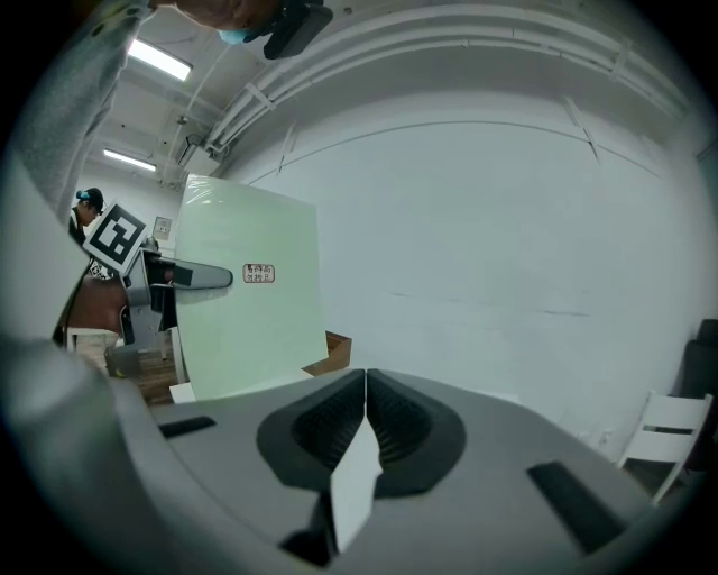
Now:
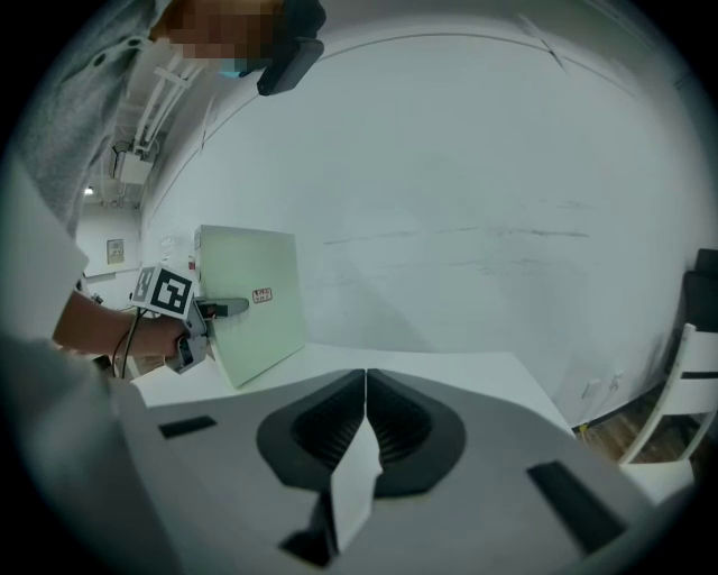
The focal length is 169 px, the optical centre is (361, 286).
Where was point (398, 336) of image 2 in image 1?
[434, 373]
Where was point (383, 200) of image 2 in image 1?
[442, 272]
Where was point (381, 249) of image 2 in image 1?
[435, 308]
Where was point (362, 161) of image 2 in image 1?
[432, 237]
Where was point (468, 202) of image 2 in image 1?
[502, 285]
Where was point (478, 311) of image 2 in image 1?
[496, 364]
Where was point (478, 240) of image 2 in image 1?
[504, 313]
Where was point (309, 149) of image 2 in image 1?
[389, 214]
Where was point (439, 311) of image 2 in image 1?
[468, 360]
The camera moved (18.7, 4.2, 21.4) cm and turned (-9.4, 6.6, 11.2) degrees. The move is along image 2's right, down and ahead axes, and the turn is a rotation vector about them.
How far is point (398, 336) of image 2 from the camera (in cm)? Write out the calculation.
Match in image 1: (434, 373)
Lens distortion: too large to triangulate
Depth by eye ≈ 60.3 cm
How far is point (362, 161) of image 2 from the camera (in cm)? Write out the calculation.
Match in image 1: (432, 237)
Lens distortion: too large to triangulate
Depth by eye ≈ 53.6 cm
